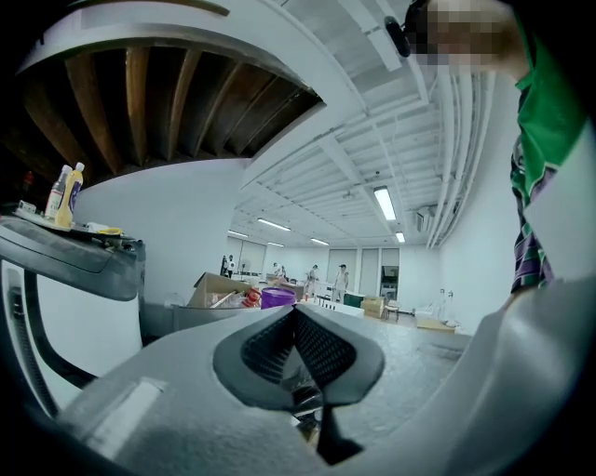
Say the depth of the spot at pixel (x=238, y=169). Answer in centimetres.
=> 178.7
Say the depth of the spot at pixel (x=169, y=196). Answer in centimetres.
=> 115.0
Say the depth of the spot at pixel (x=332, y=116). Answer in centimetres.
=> 99.0
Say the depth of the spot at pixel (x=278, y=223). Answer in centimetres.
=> 434.7
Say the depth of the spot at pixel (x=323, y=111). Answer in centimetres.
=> 94.8
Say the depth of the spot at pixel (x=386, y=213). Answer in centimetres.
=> 233.2
